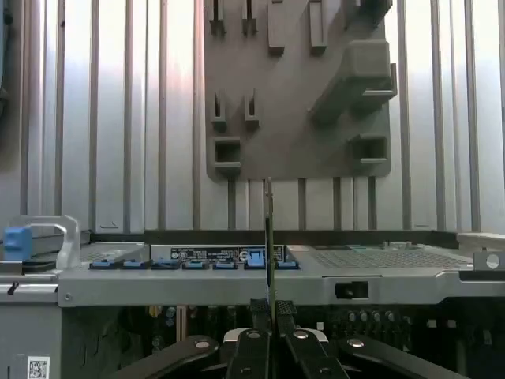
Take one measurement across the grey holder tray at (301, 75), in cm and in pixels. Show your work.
True size ≈ 20.0 cm
Opposite edges: (206, 90), (396, 90)
Size in the image = 396 - 206 = 190 px
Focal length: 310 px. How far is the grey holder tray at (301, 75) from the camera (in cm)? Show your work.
Depth = focal length · true size / size in the image = 310 · 20.0 / 190 = 32.6 cm
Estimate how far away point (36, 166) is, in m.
0.350
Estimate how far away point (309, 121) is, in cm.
34.8
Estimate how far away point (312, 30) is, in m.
0.343
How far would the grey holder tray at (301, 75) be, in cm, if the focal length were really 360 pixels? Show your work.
Depth = focal length · true size / size in the image = 360 · 20.0 / 190 = 37.9 cm
